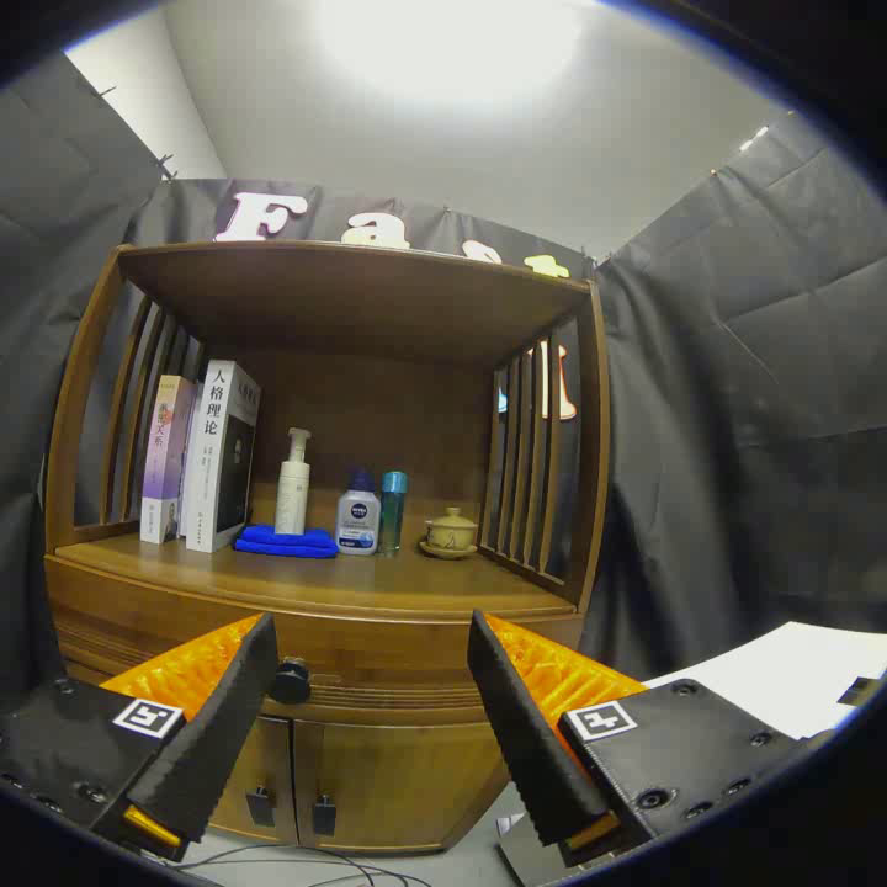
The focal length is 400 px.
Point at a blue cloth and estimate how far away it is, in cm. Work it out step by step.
Pixel: (286, 541)
Opposite edges: (237, 538), (338, 545)
Size in the image = √((338 - 237)² + (545 - 538)²) = 101 px
Real size ≈ 13.4 cm
Distance = focal length × real size / size in the image = 400 × 13.4 / 101 = 53.1 cm
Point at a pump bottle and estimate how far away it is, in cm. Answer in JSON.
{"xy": [293, 483], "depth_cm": 56.9}
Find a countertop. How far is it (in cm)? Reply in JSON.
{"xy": [325, 585], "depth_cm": 38.2}
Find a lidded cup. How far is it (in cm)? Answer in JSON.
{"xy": [450, 532], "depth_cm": 58.3}
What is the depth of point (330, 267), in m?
0.397
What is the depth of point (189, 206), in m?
1.010
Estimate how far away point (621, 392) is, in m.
1.189
